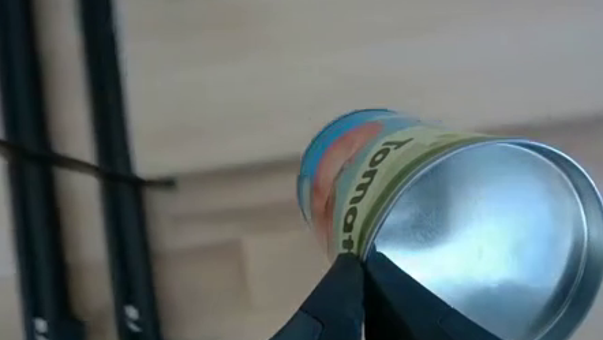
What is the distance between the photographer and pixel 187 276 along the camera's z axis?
28.4cm

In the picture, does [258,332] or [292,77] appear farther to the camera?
[258,332]

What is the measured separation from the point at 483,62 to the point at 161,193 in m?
0.213

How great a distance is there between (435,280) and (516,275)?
0.024 meters

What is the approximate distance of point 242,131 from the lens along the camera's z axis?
0.249 metres

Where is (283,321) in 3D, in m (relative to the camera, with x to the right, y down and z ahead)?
(-0.012, 0.098, 0.279)

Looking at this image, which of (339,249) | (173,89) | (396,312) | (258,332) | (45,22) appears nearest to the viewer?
(396,312)

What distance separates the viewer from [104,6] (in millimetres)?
285

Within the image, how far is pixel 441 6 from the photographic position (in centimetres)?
25.6

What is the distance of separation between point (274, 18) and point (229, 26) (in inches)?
1.02

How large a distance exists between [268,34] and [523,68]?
0.482ft

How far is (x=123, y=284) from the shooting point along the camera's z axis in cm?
26.6

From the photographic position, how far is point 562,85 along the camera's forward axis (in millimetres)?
250

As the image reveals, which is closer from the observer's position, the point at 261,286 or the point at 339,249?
the point at 339,249

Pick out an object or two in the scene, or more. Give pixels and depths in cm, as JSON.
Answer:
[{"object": "can", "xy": [461, 232], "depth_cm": 12.4}]

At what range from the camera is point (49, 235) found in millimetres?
273

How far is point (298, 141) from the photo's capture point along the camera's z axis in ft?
0.813

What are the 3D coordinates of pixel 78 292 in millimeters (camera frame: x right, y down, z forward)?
(-143, 79, 281)
